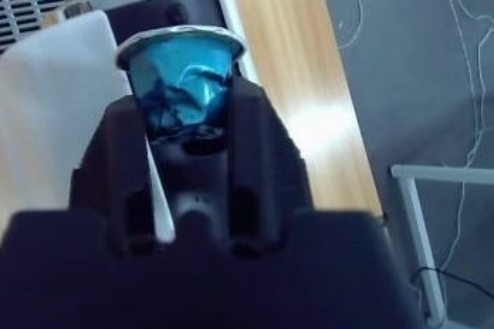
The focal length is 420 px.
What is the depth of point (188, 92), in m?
0.105
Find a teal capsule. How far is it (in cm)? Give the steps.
Pixel: (182, 91)
Opposite edges: (180, 26), (184, 136)
Span in pixels = sqrt((184 - 180)^2 + (136 - 26)^2) = 110 px
Physical span: about 2.9 cm
Depth = focal length * physical span / span in pixels = 420 * 2.9 / 110 = 11.1 cm
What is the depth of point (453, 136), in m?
2.154
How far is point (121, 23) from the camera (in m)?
0.137
